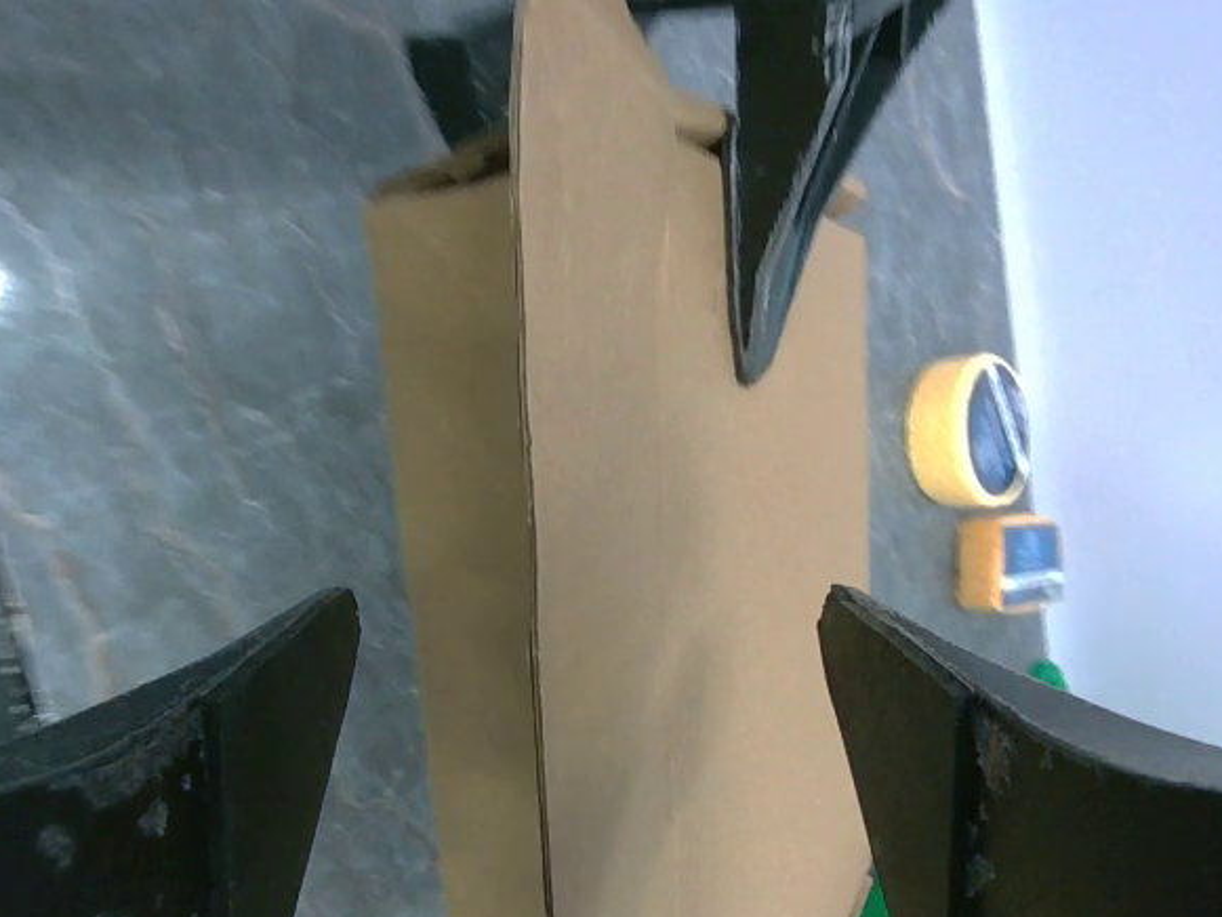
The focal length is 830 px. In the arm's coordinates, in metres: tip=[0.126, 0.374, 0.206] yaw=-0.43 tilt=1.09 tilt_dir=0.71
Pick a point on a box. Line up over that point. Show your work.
Box: pixel (665, 632)
Where the gripper would land: (585, 606)
Error right in the image: about 0.023 m
Error up in the image: about -0.006 m
Image right, in the arm's axes = (cos(yaw), sin(yaw)) = (cos(-0.43), sin(-0.43)) = (0.909, -0.417)
Image up, in the arm's axes = (-sin(yaw), cos(yaw)) = (0.417, 0.909)
Move = error right * image right + error up * image up = 0.023 * (0.909, -0.417) + (-0.006) * (0.417, 0.909) = (0.018, -0.015) m
Target = tip + move = (0.126, 0.374) + (0.018, -0.015) = (0.144, 0.359) m
Distance to move = sqrt(0.018^2 + (-0.015)^2) = 0.023 m
Lined up already (within 0.02 m)? 0.023 >= 0.02, so no
